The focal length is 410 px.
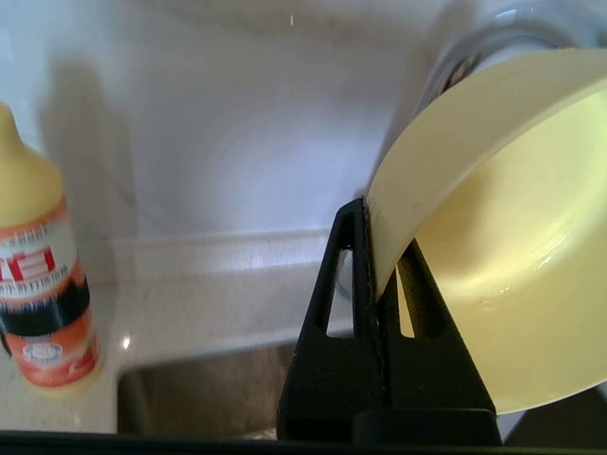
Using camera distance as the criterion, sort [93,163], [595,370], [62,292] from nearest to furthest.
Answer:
1. [595,370]
2. [62,292]
3. [93,163]

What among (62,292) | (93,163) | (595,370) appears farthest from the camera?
(93,163)

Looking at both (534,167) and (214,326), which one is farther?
(214,326)

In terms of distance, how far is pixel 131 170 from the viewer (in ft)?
1.198

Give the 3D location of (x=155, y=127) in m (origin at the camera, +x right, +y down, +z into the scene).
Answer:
(-0.121, -0.082, 0.346)

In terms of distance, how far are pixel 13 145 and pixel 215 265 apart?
24.9 centimetres

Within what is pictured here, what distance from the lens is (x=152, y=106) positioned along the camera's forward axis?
334 millimetres

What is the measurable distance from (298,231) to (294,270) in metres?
0.045

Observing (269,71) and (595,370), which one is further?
(269,71)

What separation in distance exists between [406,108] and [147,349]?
330 mm

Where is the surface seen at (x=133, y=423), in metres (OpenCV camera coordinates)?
(-0.142, 0.166, 0.349)

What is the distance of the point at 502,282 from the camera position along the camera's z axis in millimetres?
165

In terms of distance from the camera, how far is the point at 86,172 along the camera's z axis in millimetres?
355

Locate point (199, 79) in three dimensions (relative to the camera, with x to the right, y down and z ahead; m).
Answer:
(-0.081, -0.117, 0.330)

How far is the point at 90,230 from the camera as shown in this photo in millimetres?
391

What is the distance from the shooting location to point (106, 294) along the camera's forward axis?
0.405 m

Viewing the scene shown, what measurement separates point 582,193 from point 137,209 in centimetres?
35.4

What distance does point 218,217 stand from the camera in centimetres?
42.0

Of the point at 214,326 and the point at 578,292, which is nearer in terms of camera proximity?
the point at 578,292

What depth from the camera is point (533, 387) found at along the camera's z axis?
0.141 metres

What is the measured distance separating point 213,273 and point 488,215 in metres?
0.338

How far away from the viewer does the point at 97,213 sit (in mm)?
382
